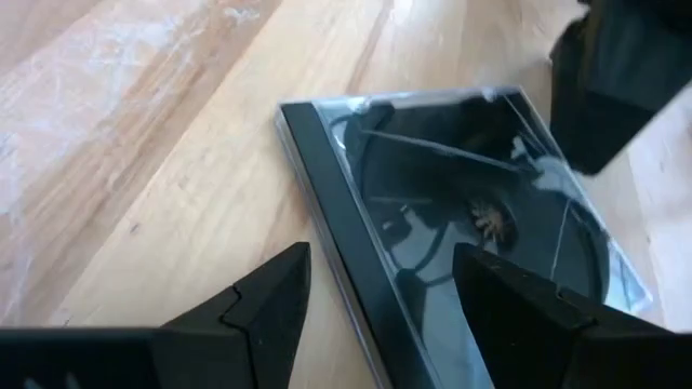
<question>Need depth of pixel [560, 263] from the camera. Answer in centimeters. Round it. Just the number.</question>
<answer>13</answer>
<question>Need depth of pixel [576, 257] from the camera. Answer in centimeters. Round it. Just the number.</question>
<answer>13</answer>
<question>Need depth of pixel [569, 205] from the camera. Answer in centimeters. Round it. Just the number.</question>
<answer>15</answer>
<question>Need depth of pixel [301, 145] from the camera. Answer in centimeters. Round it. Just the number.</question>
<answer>12</answer>
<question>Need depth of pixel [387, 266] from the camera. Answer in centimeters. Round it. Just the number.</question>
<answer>11</answer>
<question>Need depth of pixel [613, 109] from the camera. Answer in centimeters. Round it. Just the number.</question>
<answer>14</answer>
